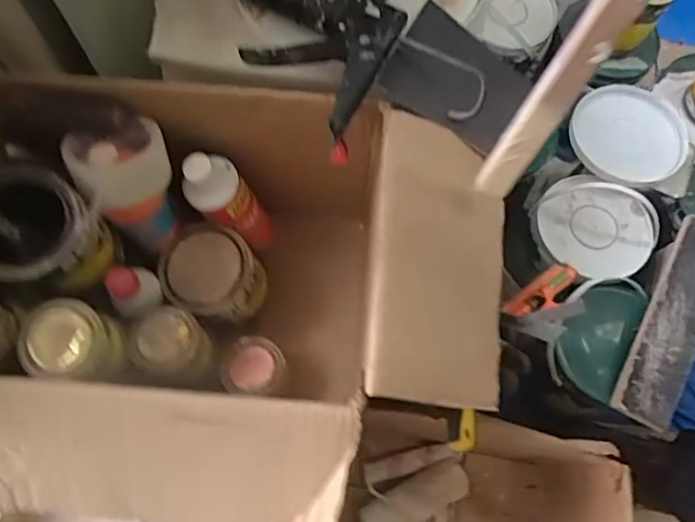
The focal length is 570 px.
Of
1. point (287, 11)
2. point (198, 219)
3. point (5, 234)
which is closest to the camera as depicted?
point (5, 234)

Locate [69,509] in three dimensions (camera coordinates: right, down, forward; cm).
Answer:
(-25.0, 22.3, 51.5)

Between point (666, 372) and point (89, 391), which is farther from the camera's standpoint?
point (666, 372)

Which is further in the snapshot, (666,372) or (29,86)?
(666,372)

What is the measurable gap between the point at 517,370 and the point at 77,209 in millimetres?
456

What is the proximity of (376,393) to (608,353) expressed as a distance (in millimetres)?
497

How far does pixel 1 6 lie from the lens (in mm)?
570

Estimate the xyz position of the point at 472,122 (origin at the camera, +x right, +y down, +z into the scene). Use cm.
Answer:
(12.5, -13.8, 57.2)

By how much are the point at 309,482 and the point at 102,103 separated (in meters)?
0.411

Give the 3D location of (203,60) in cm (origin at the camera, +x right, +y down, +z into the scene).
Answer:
(-15.2, -21.2, 60.4)

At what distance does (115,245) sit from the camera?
2.019 feet

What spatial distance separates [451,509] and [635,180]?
1.942 feet

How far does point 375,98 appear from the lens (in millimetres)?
550

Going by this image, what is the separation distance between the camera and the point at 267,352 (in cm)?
66.0

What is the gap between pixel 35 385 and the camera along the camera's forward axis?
1.529 ft

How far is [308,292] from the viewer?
80.6 cm

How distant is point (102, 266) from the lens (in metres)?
0.579

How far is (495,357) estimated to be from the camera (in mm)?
530

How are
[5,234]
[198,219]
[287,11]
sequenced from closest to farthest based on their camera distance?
[5,234], [287,11], [198,219]

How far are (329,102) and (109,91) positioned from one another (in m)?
0.214

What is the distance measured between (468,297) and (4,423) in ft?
1.366

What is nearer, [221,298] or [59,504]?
[59,504]

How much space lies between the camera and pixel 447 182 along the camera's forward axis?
54.6 cm
